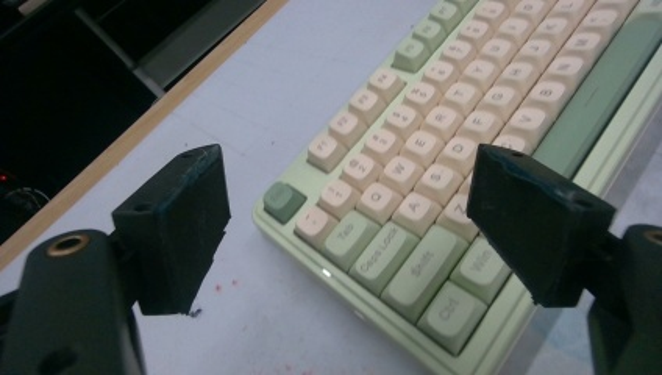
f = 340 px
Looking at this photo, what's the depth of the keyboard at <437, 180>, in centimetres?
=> 16.0 centimetres
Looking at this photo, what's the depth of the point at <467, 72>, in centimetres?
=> 18.9 centimetres
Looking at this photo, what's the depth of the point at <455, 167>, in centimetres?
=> 16.3 centimetres
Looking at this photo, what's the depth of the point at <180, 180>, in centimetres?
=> 8.1 centimetres
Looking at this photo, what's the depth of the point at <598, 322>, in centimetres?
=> 6.7 centimetres
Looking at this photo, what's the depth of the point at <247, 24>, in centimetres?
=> 48.3 centimetres
